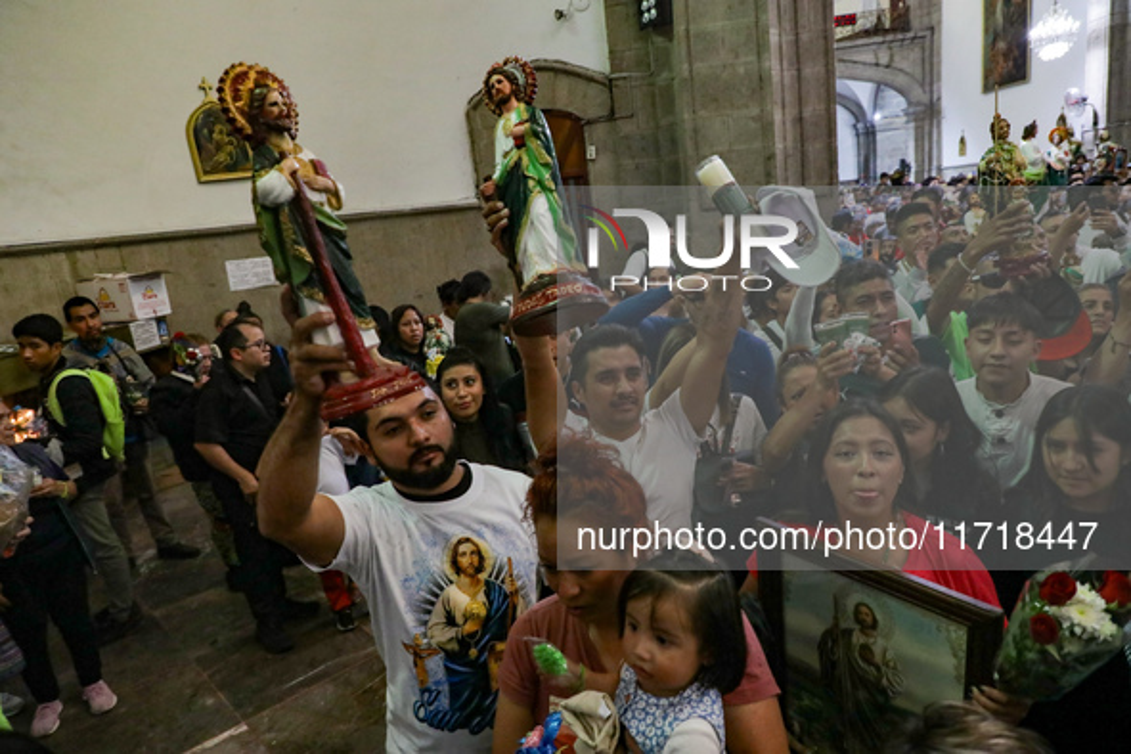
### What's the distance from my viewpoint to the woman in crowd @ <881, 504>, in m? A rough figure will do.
around 1.48m

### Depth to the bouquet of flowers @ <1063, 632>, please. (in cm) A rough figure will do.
around 136cm

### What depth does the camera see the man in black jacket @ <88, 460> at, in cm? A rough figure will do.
around 444cm

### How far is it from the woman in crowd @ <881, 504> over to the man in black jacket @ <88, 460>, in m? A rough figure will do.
around 4.21m

